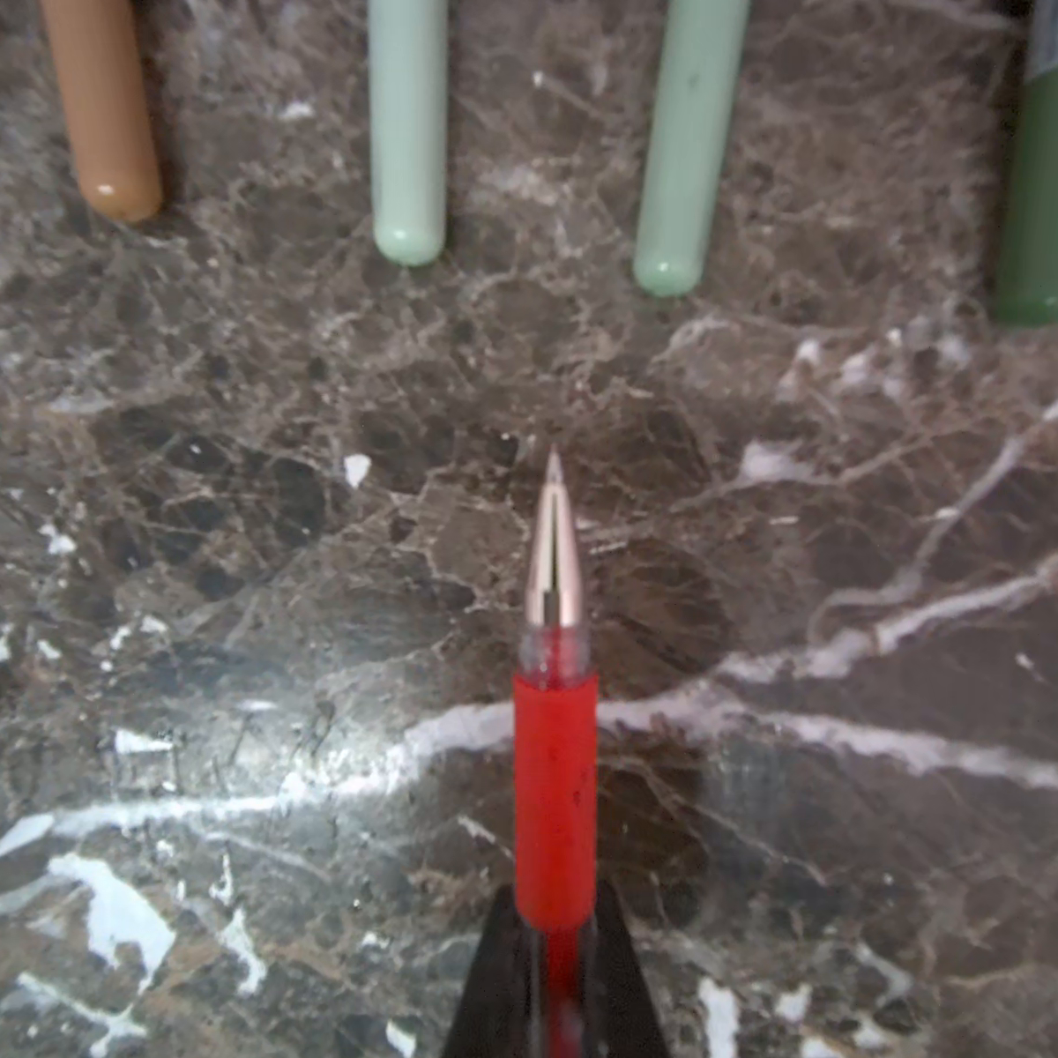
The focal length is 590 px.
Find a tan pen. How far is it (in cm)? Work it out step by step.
Pixel: (131, 200)
Edges: (65, 115), (145, 99)
Apparent span = √((145 − 65)² + (115 − 99)²) = 82 px
True span ≈ 1.1 cm
Depth = focal length × true span ÷ apparent span = 590 × 1.1 ÷ 82 = 7.9 cm
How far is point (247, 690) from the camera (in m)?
0.103
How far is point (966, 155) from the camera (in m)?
0.090
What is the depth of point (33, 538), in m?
0.100
